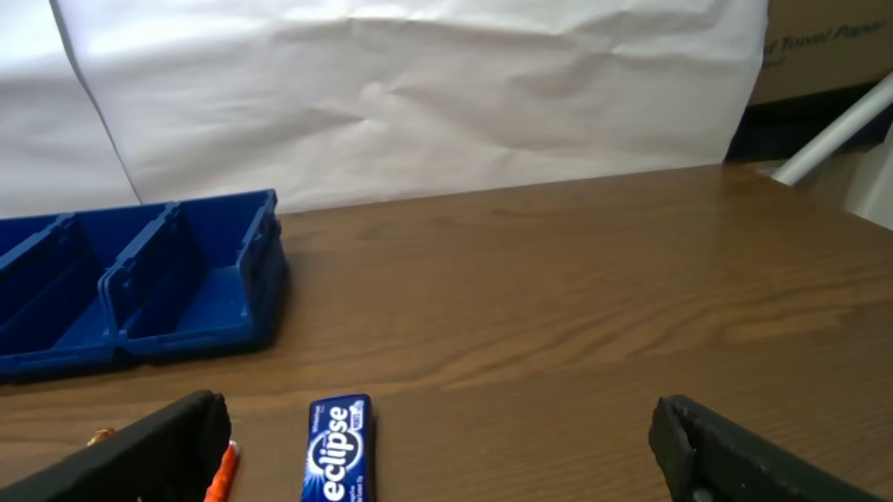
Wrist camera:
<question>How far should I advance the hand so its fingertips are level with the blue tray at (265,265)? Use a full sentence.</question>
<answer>Moving straight along its axis, the tool tip reaches the level of the blue tray at (265,265) after 27.3 centimeters.</answer>
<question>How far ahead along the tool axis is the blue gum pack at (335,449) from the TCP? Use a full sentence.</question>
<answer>The along-axis distance from the fingertips to the blue gum pack at (335,449) works out to 10.3 centimeters.</answer>
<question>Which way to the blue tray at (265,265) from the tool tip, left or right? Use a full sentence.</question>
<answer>The blue tray at (265,265) is positioned to the gripper's left.</answer>
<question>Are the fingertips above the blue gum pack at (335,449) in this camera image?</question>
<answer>Yes.</answer>
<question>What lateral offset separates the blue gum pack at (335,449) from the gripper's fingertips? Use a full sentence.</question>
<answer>Measured sideways from the fingers, the position of the blue gum pack at (335,449) is 6.4 centimeters left.</answer>
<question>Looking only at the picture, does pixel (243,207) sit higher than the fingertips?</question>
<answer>Yes.</answer>
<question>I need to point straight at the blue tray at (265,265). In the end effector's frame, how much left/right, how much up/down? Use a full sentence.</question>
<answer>Aligning the claw with the blue tray at (265,265) in the gripper's own frame takes 16.2 centimeters left and 12.4 centimeters down.</answer>
